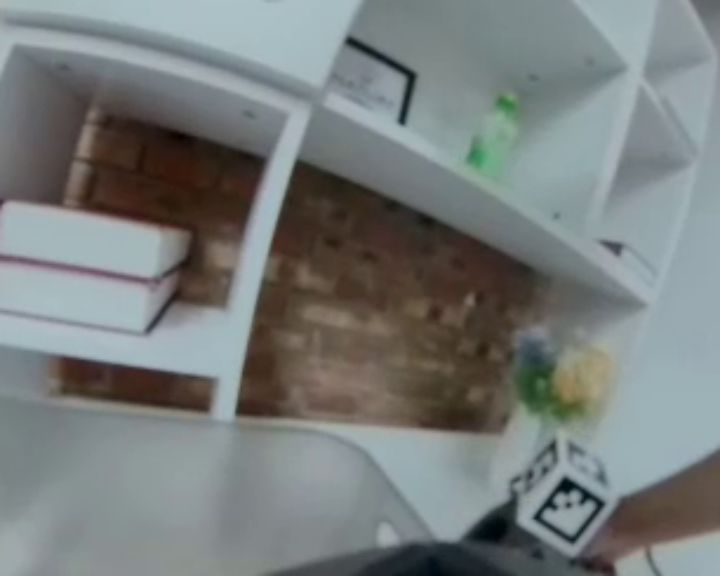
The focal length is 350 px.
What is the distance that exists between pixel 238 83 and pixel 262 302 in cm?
39.7

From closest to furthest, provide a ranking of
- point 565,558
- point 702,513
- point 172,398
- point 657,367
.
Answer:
point 702,513
point 565,558
point 172,398
point 657,367

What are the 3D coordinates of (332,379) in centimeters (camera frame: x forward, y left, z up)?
(69.8, 5.7, -18.2)

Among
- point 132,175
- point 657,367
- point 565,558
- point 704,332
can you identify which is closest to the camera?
point 565,558

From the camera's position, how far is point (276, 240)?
2.043ft

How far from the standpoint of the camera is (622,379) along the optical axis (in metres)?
0.598

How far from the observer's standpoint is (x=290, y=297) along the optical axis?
64.6 cm

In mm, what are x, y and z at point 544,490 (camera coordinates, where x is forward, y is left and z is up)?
(228, -147, -161)

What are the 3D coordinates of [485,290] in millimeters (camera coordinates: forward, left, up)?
(793, -290, 1)

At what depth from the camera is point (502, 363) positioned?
2.802ft

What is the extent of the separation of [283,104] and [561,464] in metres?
0.384

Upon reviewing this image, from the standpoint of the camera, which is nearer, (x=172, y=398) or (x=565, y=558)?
(x=565, y=558)

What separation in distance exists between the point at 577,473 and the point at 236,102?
434mm

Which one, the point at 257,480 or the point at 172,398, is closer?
the point at 257,480

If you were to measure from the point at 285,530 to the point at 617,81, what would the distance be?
0.754 m

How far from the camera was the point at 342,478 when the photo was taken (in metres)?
0.262

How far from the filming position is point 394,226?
69.0 centimetres

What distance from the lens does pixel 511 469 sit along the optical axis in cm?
64.9

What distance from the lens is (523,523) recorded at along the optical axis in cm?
22.7

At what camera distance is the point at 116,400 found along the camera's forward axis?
56.0 centimetres

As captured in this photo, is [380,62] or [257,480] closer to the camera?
[257,480]

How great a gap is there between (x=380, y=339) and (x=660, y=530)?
58.4 cm

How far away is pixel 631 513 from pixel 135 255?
1.667ft
